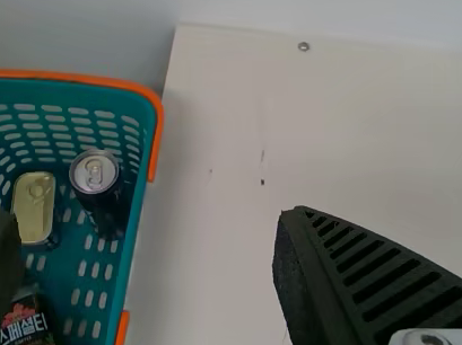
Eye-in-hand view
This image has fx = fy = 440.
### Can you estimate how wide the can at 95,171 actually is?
1.9 inches.

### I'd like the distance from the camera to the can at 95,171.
18.9 inches.

